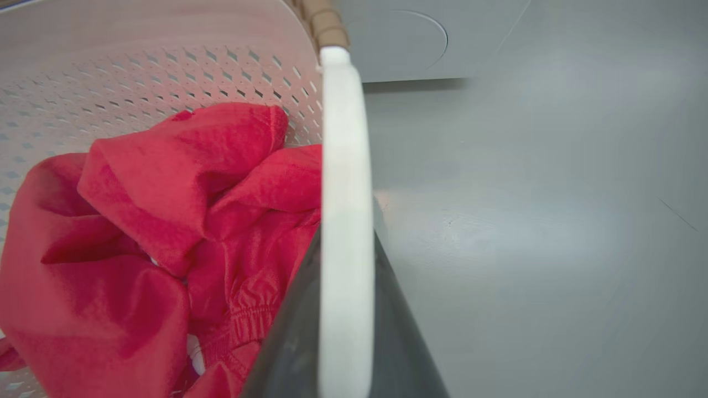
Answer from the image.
Question: Let me know the depth of the surface at (454,279).
Answer: 21.6 centimeters

Question: Find the distance between the surface at (503,297) and the camera.
Answer: 21.5 centimeters

Question: What's the distance from my viewpoint to the surface at (495,298)?
Answer: 21.5 centimeters

Question: What's the camera's distance to the surface at (499,88)?
Answer: 22.6 centimeters

Question: What is the depth value of the surface at (525,381)?
Answer: 20.3 centimeters

Question: Can you tell how far the surface at (629,168) is from the camera?
Answer: 20.1 centimeters

Question: How much distance separates the camera from the surface at (457,327)?
Answer: 20.9 centimeters

